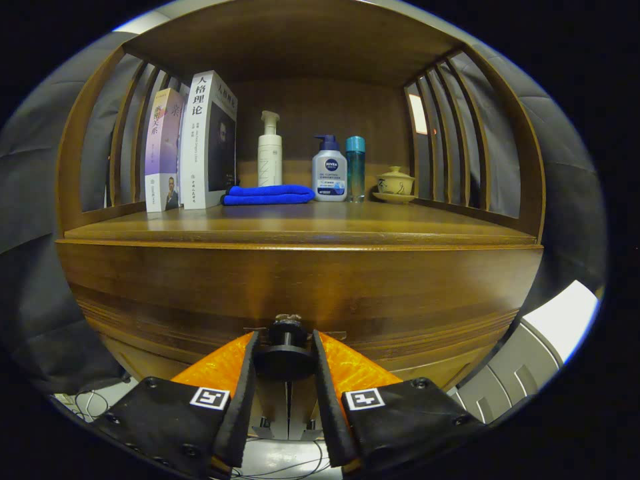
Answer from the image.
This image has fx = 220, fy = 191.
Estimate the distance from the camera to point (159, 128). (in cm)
21.0 centimetres
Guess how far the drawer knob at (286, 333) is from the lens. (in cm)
12.2 centimetres
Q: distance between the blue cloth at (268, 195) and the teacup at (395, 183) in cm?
23.2 centimetres
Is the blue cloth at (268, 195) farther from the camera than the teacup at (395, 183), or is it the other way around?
the teacup
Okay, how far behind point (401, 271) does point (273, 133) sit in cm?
21.1 centimetres
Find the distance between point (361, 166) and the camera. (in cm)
36.8 centimetres
